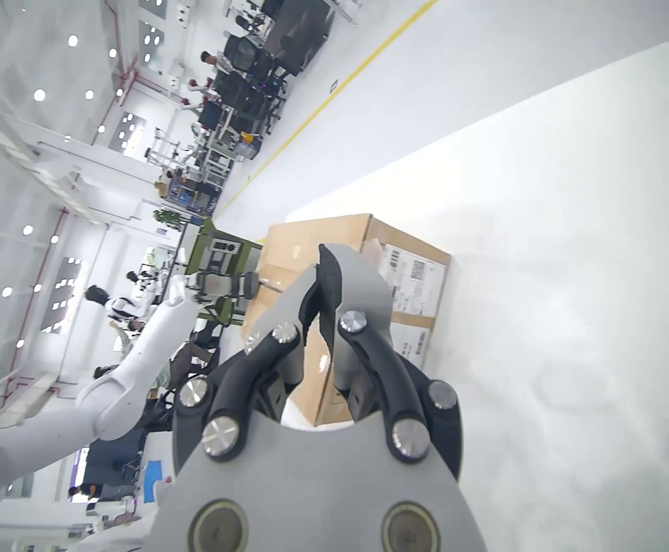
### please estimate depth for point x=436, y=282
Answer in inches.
Around 13.6 inches.

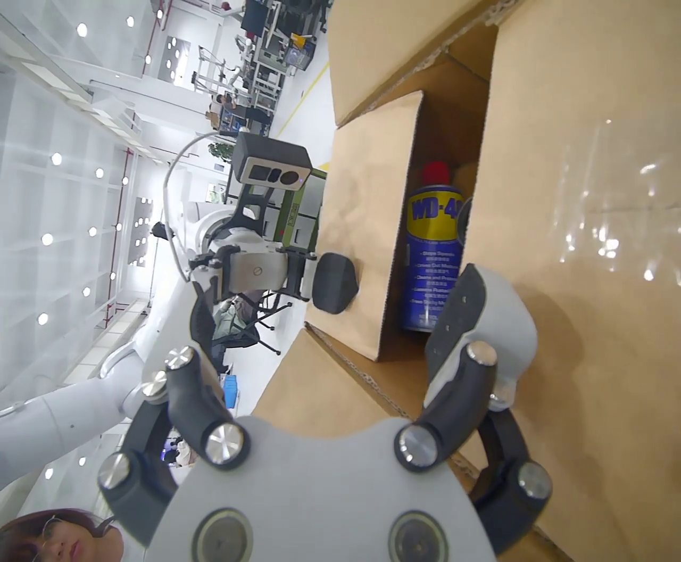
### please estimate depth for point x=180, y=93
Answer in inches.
Around 190.9 inches.

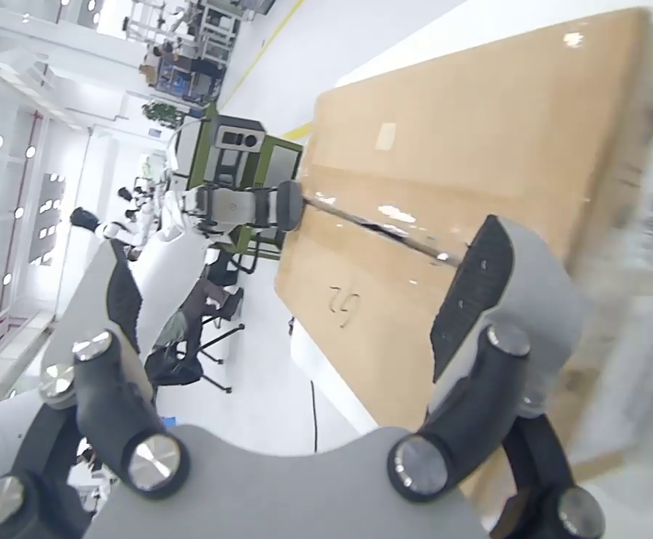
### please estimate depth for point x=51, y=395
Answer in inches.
Around 2.9 inches.

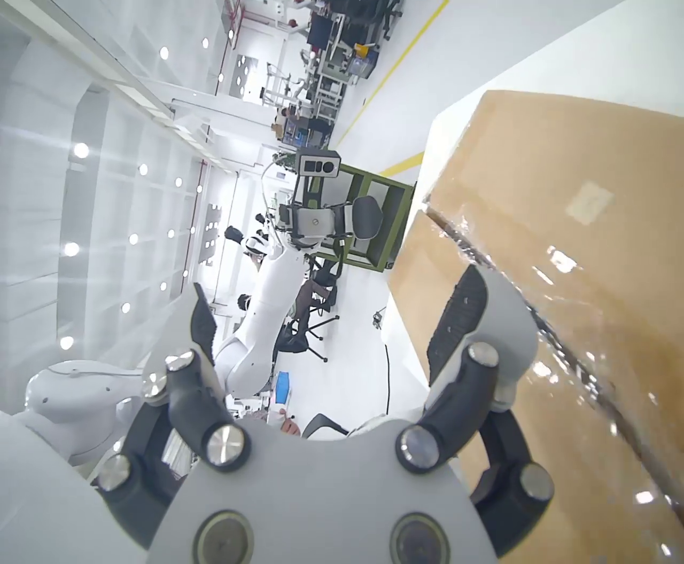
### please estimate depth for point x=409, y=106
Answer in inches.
Around 84.6 inches.

